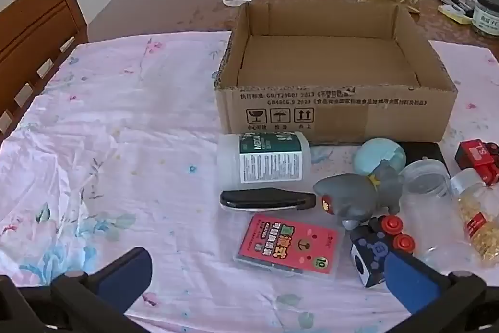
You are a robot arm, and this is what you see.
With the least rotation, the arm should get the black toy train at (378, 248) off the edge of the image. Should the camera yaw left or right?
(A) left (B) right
A
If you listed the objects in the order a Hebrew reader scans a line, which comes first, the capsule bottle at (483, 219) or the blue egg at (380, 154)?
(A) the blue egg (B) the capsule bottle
B
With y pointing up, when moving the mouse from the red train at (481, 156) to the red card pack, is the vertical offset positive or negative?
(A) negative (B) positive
A
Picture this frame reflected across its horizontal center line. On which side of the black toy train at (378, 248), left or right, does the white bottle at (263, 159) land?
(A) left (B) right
A
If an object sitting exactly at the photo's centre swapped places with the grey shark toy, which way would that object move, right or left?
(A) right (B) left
A
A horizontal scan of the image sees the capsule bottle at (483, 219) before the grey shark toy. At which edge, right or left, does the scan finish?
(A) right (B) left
B
